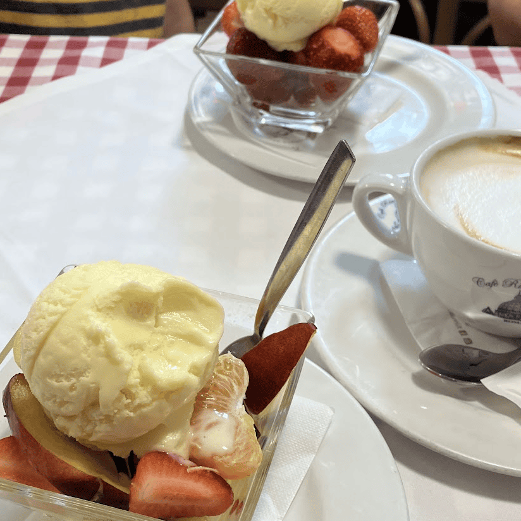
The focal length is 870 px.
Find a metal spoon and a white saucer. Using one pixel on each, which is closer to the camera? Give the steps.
Metal spoon: at (299, 241), depth: about 31.9 cm
White saucer: at (368, 120), depth: about 49.1 cm
Compare the depths: 31.9 < 49.1
Answer: metal spoon
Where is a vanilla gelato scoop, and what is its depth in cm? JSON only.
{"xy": [120, 355], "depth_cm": 26.1}
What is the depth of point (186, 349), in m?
0.277
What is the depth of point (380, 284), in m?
0.371
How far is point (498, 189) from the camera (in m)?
0.359
